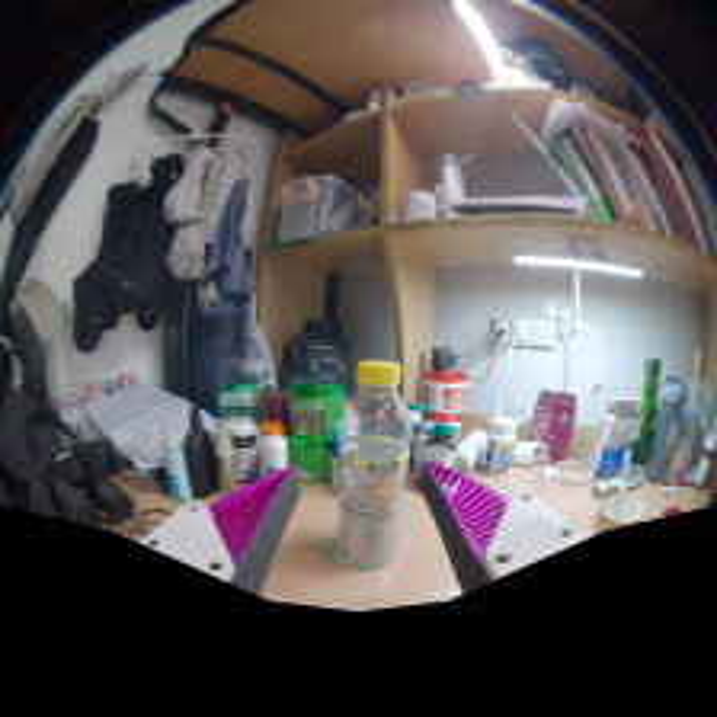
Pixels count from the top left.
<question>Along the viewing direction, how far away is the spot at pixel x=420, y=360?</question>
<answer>66.1 centimeters</answer>
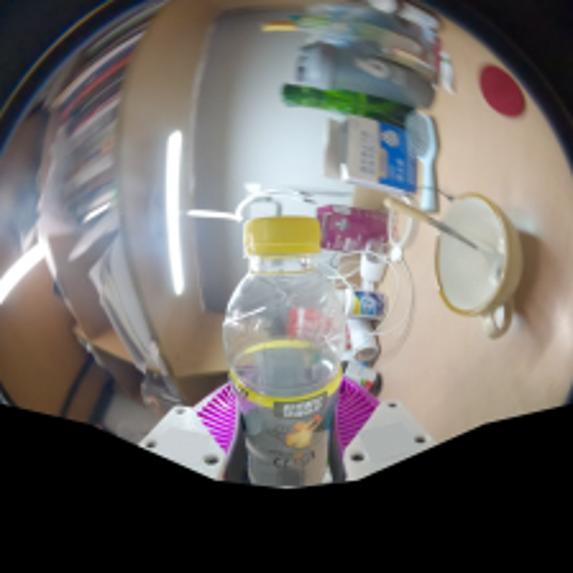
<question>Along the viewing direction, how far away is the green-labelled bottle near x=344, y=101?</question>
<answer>28.4 centimeters</answer>
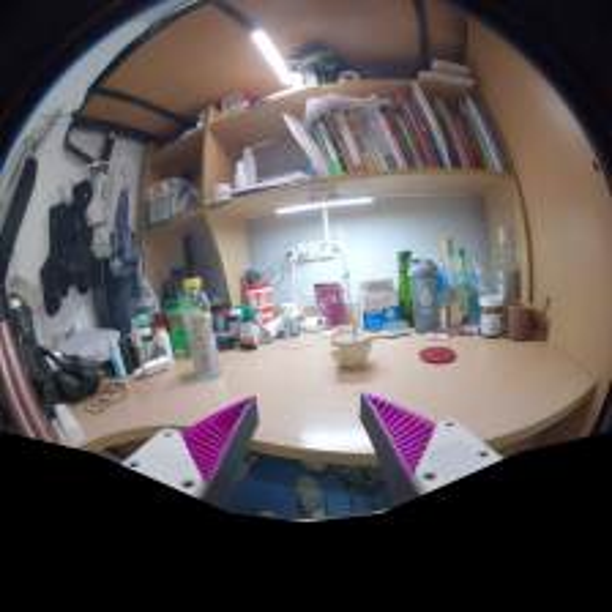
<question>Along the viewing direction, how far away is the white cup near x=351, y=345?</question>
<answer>48.8 centimeters</answer>
